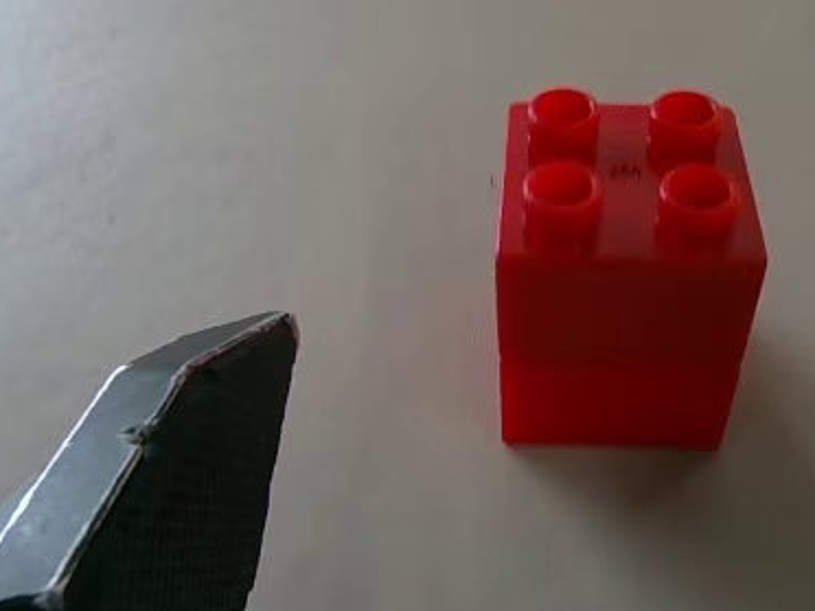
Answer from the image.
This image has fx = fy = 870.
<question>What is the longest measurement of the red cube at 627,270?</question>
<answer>About 49mm</answer>
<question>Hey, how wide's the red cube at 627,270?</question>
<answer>About 32mm</answer>
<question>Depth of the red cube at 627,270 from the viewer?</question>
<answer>About 105mm</answer>
